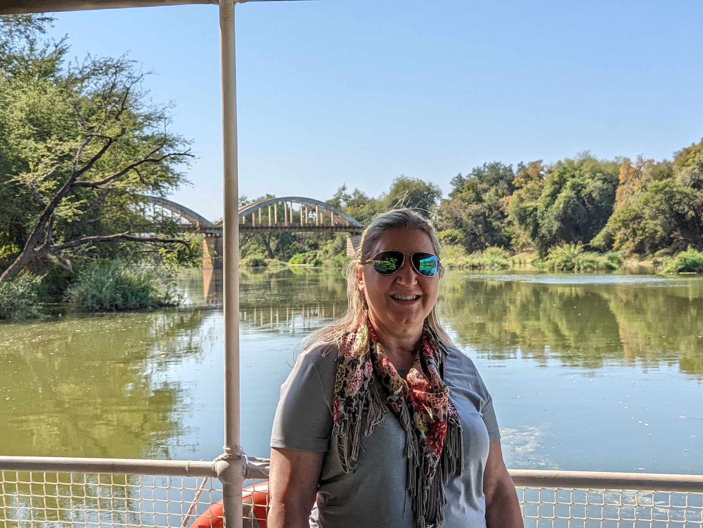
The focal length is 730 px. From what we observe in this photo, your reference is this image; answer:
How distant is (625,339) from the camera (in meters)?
13.2

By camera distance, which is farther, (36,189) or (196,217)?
(196,217)

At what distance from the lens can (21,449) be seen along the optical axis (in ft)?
24.3

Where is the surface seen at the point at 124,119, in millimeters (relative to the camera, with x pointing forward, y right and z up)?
(17166, -5246, 3343)

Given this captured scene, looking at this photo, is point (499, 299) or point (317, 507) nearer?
point (317, 507)

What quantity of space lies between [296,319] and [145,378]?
17.5 feet

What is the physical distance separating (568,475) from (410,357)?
449 millimetres

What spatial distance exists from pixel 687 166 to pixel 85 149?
23.6 meters

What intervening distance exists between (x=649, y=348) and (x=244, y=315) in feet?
26.6

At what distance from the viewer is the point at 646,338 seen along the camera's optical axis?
43.4 ft

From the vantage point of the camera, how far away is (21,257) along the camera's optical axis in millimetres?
13867

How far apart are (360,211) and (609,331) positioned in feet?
38.6

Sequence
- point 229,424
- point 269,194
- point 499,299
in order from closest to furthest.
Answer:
point 229,424 < point 499,299 < point 269,194

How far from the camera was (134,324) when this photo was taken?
514 inches

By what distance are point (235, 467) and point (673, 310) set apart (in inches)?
649

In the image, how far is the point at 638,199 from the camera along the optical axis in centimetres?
2505

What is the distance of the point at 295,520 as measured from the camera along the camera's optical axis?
97 centimetres

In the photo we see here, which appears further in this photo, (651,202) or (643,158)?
(643,158)

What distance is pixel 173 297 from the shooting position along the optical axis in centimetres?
1616

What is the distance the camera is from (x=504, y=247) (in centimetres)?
2852

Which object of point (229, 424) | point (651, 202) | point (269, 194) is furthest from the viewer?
point (269, 194)

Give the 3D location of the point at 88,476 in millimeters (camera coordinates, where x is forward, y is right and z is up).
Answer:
(5981, -2117, -1708)

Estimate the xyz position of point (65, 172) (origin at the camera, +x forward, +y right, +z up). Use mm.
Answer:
(15748, -6057, 1941)
